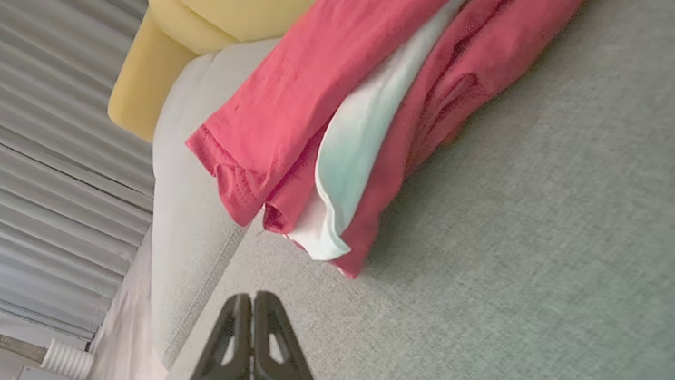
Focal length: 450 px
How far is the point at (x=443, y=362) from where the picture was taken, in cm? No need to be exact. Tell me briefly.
Approximately 16 cm.
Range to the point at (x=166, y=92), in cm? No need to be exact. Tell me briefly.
Close to 265 cm.
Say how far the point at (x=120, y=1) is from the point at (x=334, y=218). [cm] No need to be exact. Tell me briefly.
Roughly 364 cm.
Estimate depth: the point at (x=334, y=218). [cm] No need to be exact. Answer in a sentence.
Its depth is about 18 cm.
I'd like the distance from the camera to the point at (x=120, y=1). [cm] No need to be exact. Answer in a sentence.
I'd say 319 cm.
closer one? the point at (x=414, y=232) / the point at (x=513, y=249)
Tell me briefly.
Looks like the point at (x=513, y=249).
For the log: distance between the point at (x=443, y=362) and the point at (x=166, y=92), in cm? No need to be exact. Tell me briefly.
Roughly 277 cm in a straight line.
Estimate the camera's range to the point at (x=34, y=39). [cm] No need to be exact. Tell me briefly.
Estimated at 302 cm.
